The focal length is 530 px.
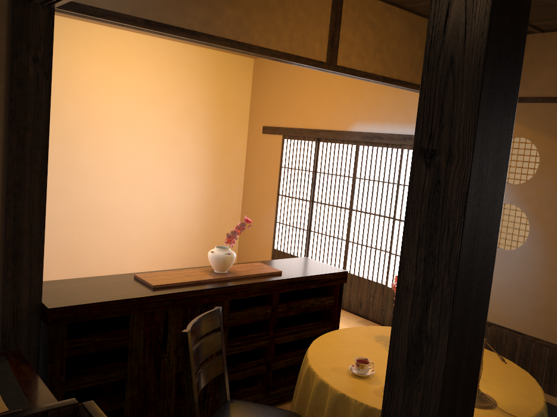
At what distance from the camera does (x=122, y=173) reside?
6.60m

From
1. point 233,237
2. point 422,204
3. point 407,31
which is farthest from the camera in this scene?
point 407,31

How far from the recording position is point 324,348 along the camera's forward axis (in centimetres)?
319

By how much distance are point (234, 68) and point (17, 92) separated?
5.13 m

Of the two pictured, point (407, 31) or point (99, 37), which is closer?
point (407, 31)

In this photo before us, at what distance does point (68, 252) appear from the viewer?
6328 millimetres

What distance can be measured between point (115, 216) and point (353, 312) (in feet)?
10.4

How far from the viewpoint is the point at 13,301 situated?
2.64 meters

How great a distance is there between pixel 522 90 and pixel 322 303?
8.52ft

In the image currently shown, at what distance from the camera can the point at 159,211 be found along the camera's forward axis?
7.00m

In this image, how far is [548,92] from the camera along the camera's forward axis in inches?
174

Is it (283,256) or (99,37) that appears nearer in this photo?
(99,37)

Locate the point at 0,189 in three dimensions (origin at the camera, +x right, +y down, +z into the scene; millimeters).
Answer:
(-1325, -90, 2532)

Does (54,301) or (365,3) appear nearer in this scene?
(54,301)

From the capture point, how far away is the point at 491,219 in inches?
32.0

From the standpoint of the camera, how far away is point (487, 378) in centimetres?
296

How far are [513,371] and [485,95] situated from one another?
2813mm

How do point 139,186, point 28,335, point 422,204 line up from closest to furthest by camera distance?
point 422,204
point 28,335
point 139,186

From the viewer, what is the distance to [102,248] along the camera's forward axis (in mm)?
6590

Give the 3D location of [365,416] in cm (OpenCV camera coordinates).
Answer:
(41, 99, 253)

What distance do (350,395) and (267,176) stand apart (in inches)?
196

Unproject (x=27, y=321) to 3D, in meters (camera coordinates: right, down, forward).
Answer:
(-1.27, 0.57, 2.69)

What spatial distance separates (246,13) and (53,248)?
419 centimetres
